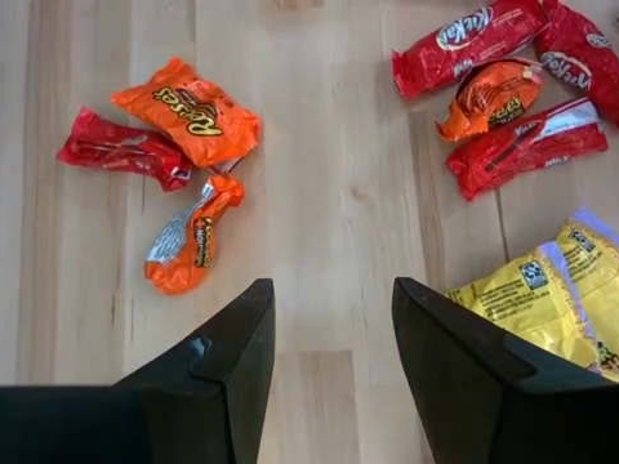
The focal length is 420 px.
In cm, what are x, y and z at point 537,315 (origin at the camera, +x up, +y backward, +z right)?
(-4.0, -20.2, 10.9)

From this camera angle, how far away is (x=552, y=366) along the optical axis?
0.06 m

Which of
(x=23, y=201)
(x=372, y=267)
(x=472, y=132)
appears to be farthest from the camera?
(x=23, y=201)

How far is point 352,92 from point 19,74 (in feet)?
0.76

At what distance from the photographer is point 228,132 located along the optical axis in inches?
9.68

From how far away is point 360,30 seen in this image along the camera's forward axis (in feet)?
0.86

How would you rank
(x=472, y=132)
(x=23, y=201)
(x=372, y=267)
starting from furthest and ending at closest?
1. (x=23, y=201)
2. (x=372, y=267)
3. (x=472, y=132)

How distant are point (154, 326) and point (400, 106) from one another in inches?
7.71

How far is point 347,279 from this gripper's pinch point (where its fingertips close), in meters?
0.13

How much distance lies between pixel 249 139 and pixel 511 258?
163mm

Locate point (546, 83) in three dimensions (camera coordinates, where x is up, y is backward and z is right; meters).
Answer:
(0.086, -0.242, 0.137)

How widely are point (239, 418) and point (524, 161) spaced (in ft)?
0.70

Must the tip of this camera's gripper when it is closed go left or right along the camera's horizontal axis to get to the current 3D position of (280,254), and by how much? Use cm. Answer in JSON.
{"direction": "left", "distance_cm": 2.6}

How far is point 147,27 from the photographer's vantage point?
28.2 centimetres

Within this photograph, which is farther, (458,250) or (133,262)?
(133,262)

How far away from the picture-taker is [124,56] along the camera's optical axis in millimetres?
280

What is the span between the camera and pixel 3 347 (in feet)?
0.83

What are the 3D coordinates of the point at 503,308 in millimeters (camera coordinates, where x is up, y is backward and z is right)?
(-38, -207, 95)

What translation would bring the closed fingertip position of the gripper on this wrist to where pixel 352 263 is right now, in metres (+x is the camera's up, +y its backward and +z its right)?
(0.000, -0.130, 0.015)

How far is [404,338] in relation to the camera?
0.324 ft

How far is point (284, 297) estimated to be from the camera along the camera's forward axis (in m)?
0.24

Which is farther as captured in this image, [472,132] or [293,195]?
[293,195]

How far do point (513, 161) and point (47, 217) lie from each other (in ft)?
0.92

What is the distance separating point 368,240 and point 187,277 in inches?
4.12

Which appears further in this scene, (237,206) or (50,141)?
(50,141)

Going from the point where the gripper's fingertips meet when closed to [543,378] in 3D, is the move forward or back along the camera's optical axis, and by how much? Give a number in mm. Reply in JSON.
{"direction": "back", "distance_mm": 49}

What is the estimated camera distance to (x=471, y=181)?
0.744ft
